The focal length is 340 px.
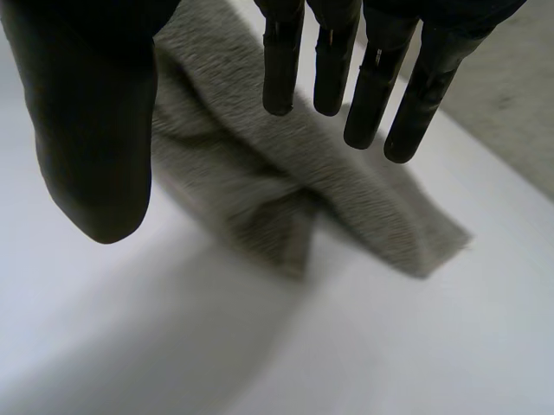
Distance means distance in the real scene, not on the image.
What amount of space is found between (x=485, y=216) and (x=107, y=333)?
0.439 meters

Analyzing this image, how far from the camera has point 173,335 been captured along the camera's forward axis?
17.2 cm

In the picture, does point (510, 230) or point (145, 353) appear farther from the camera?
point (510, 230)

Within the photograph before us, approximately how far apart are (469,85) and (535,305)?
0.423 m

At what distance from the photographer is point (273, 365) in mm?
179

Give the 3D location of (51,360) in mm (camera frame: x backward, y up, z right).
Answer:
(-150, -69, -99)

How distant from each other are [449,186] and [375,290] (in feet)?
0.933

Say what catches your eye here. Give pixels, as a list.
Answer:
- towel (286, 182)

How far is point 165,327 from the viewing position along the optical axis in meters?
0.173

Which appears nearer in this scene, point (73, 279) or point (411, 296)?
point (73, 279)

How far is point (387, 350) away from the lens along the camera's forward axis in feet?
0.719

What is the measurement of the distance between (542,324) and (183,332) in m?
0.328

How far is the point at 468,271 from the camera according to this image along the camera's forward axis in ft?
1.048

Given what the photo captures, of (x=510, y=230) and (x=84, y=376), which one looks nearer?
(x=84, y=376)

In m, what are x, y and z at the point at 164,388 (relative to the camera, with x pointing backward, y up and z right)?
(-0.157, -0.085, -0.051)

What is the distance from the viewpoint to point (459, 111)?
623 millimetres

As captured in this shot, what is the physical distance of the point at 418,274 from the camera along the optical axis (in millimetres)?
277

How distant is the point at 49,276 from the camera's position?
17.0 cm
